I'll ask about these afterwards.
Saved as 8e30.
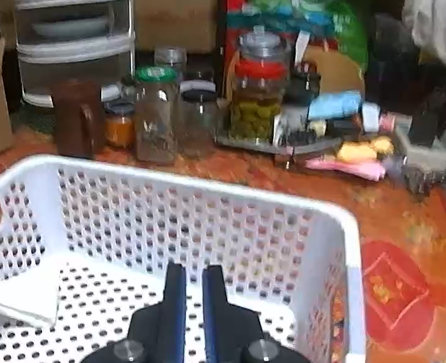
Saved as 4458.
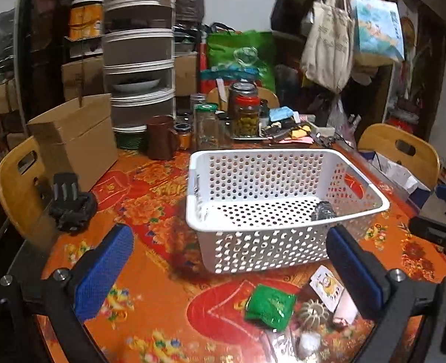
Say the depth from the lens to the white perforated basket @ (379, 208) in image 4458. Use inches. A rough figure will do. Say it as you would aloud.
Eleven inches
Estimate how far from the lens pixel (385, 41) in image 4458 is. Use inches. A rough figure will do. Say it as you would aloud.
Twenty-six inches
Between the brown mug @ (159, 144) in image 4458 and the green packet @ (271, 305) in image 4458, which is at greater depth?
The brown mug
